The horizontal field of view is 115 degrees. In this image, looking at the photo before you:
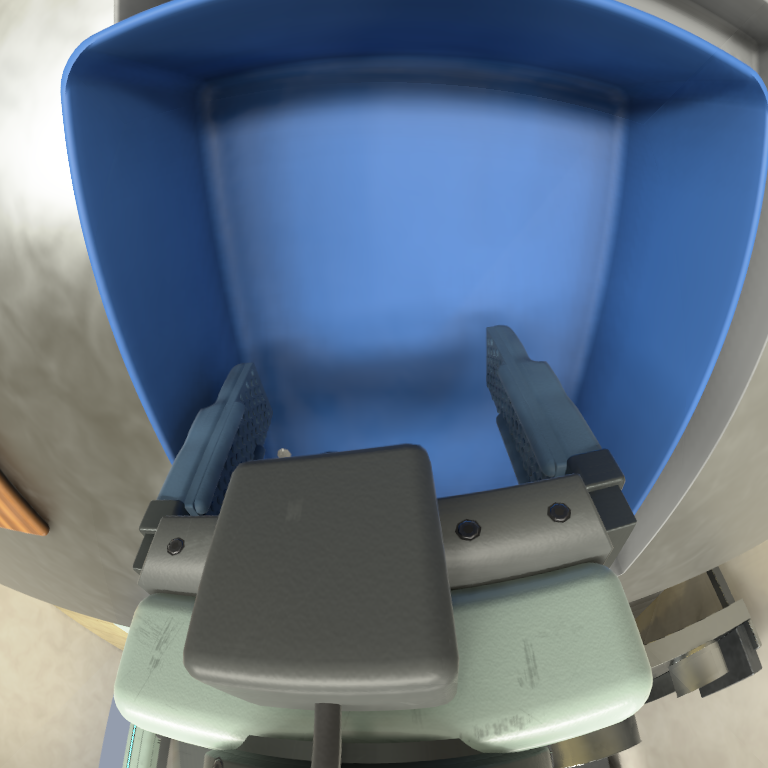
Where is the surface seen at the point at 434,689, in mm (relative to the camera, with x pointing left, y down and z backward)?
(-5, 30, -30)

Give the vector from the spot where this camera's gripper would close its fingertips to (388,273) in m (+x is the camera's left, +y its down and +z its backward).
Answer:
(-0.007, -0.046, -0.015)

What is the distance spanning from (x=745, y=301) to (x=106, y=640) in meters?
7.752

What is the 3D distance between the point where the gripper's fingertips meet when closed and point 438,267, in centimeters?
5.9

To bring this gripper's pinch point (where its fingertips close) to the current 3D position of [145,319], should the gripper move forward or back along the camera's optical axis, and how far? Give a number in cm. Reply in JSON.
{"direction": "back", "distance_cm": 5.3}

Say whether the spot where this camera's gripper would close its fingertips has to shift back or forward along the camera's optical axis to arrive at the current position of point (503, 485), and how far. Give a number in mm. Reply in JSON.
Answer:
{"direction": "forward", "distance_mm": 105}

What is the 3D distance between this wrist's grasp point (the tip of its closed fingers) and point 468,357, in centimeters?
6.6

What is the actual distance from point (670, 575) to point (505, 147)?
2.184 ft

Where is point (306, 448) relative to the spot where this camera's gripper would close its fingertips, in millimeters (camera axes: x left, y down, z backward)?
(44, 46, -79)

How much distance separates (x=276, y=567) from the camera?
4.1 centimetres

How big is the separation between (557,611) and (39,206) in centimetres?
28.2

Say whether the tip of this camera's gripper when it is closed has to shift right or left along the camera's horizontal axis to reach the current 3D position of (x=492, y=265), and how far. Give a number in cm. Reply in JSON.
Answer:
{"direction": "right", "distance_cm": 5.6}

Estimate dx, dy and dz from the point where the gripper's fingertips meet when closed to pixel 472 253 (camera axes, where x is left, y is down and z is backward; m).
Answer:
(-0.046, -0.056, -0.010)

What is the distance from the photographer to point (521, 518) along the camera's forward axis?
65 millimetres

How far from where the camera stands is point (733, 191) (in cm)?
7.7

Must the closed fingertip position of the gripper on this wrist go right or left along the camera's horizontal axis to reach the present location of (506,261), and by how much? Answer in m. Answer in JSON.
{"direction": "right", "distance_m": 0.063}

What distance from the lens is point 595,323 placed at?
0.185m

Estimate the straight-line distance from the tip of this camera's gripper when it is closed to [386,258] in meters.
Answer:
0.054

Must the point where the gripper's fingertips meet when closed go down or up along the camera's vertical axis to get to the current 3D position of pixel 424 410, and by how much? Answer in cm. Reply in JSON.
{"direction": "down", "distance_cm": 2.0}

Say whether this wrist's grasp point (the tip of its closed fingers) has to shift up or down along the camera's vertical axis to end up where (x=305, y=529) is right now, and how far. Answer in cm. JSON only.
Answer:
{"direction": "down", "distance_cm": 2.3}
